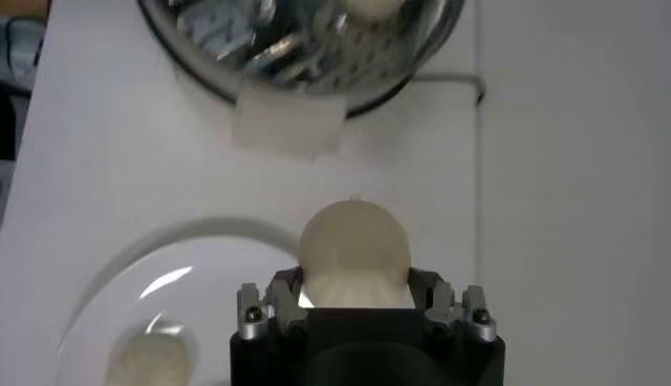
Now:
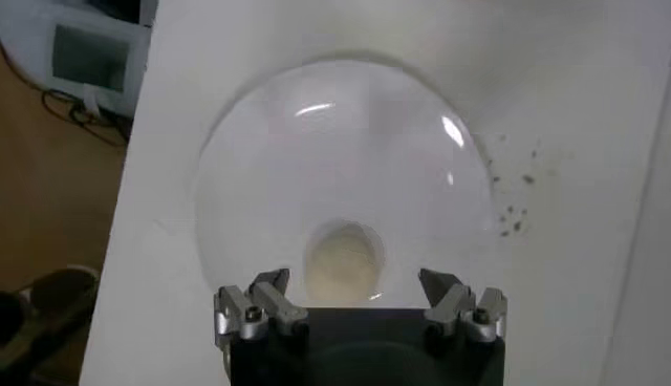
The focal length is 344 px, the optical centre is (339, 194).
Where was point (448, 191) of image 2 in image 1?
hidden
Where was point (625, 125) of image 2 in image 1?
[453, 236]
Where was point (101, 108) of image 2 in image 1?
out of view
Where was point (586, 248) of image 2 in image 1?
hidden
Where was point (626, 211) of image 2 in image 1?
hidden
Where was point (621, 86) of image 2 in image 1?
[444, 206]
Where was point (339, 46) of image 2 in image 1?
[197, 213]
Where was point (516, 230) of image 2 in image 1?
hidden
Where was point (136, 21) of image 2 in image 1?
[10, 157]
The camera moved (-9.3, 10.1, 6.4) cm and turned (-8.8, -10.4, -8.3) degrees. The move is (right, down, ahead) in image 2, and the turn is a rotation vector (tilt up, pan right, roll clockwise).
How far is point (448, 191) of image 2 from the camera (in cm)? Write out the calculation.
In image 1: hidden, so can't triangulate
Estimated depth: about 38.7 cm
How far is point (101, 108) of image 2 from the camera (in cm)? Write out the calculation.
In image 1: out of view, so can't triangulate
Estimated depth: about 88.3 cm
